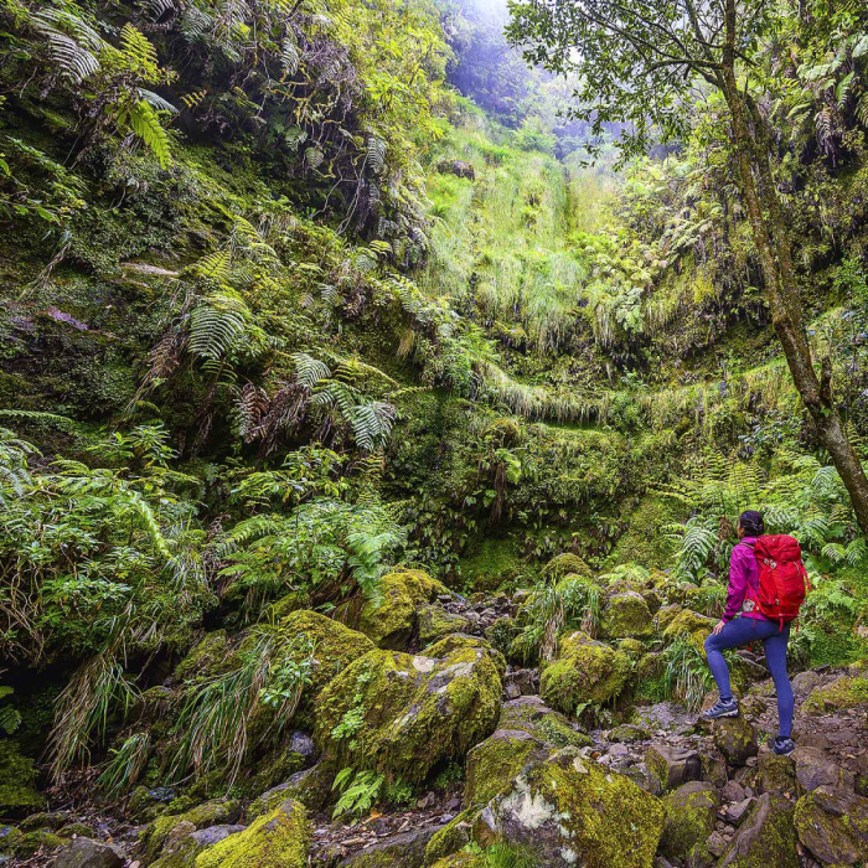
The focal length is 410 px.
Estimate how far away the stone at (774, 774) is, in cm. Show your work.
Opposite edges: (768, 750), (768, 791)
Actual size ~ 19.0 cm
Apparent size = 791 - 750 = 41 px
Distance from the camera = focal length * actual size / apparent size = 410 * 19.0 / 41 = 190.0 cm
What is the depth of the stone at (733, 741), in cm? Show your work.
Opposite edges: (736, 717), (736, 765)
Actual size ~ 25.8 cm
Apparent size = 765 - 717 = 48 px
Distance from the camera = focal length * actual size / apparent size = 410 * 25.8 / 48 = 220.4 cm
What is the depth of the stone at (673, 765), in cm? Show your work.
Opposite edges: (645, 761), (700, 761)
Actual size ~ 27.3 cm
Apparent size = 700 - 645 = 55 px
Distance from the camera = focal length * actual size / apparent size = 410 * 27.3 / 55 = 203.5 cm
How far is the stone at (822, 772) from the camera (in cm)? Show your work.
Opposite edges: (795, 774), (853, 774)
Actual size ~ 25.8 cm
Apparent size = 853 - 795 = 58 px
Distance from the camera = focal length * actual size / apparent size = 410 * 25.8 / 58 = 182.4 cm
